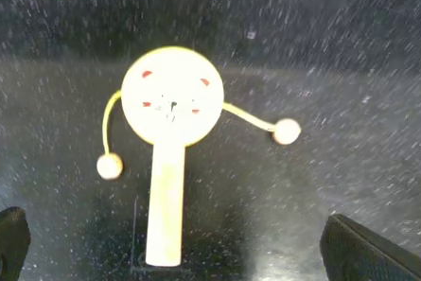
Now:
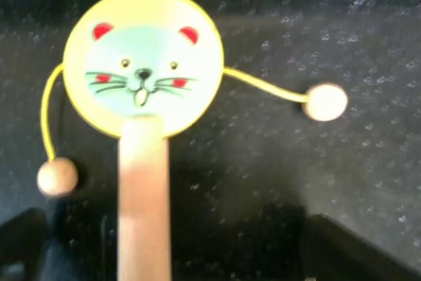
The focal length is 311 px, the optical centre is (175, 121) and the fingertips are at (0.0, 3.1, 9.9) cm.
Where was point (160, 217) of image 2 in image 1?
[178, 196]
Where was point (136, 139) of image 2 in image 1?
[165, 145]
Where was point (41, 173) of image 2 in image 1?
[99, 161]
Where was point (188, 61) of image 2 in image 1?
[201, 98]
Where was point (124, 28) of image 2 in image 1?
[162, 74]
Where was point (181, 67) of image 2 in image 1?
[196, 101]
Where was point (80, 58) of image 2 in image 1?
[132, 90]
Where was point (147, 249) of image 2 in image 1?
[169, 212]
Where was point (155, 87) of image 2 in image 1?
[179, 113]
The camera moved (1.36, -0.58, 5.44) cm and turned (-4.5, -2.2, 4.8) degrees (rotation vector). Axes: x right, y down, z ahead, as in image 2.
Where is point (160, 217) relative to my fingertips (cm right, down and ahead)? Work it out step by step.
In image 1: (178, 196)
Lens distortion: small
Corrected for the turn = (178, 196) rotated by (4.5, 2.2, -4.8) degrees = (195, 170)
Shift in y = 170 - 217 = -47 px
Pixels from centre = 170 - 121 = 49 px
Depth = (focal length * move down - pixels from centre * move ahead) / shift = (311 * (-0.58) - 49 * 5.44) / (-47) = (-180.38 - 266.56) / (-47) = -446.94 / (-47) = 9.5 cm
Right of the camera = (x - centre x) * depth / focal length = (160 - 175) * 9.5 / 311 = -0.5 cm
Down from the camera = (y - centre y) * depth / focal length = (217 - 121) * 9.5 / 311 = 2.9 cm
Offset = (right, down, depth) - fingertips = (-0.5, 2.9, 9.5) - (0.0, 3.1, 9.9) = (-0.5, -0.2, -0.4) cm
Between the fingers? yes
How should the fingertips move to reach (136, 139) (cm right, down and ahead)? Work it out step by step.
In image 1: (165, 145)
Lens distortion: small
Corrected for the turn = (165, 145) rotated by (4.5, 2.2, -4.8) degrees = (178, 121)
Shift in x = 178 - 136 = 42 px
Pixels from centre = 178 - 175 = 3 px
Depth = (focal length * move right - pixels from centre * move ahead) / shift = (311 * 1.36 - 3 * 5.44) / 42 = (422.96 - 16.32) / 42 = 406.64 / 42 = 9.7 cm
Right of the camera = (x - centre x) * depth / focal length = (136 - 175) * 9.7 / 311 = -1.2 cm
Down from the camera = (y - centre y) * depth / focal length = (139 - 121) * 9.7 / 311 = 0.6 cm
Offset = (right, down, depth) - fingertips = (-1.2, 0.6, 9.7) - (0.0, 3.1, 9.9) = (-1.2, -2.5, -0.2) cm
Between the fingers? no
